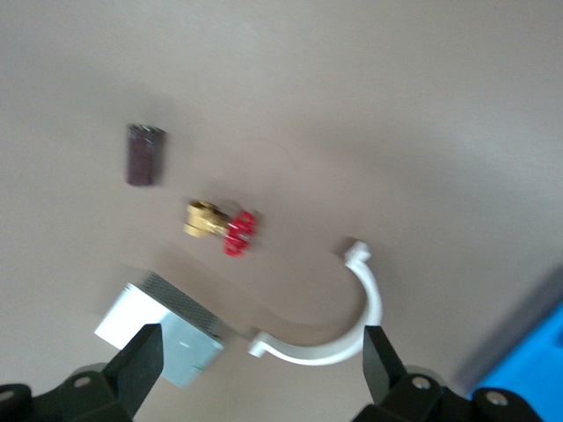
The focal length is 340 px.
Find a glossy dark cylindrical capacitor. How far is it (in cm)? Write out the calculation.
Location: (143, 138)
Edge pixels: (139, 185), (147, 126)
Span in pixels = sqrt((147 - 139)^2 + (185 - 126)^2) = 60 px
Physical span ≈ 6.3 cm
Depth = focal length * physical span / span in pixels = 340 * 6.3 / 60 = 35.7 cm
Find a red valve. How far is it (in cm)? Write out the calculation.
Location: (241, 226)
Edge pixels: (232, 255), (246, 212)
Span in pixels = sqrt((246 - 232)^2 + (255 - 212)^2) = 45 px
Physical span ≈ 4.9 cm
Depth = focal length * physical span / span in pixels = 340 * 4.9 / 45 = 37.0 cm
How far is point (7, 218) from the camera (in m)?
0.42
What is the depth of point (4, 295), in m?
0.46
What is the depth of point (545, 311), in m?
0.40
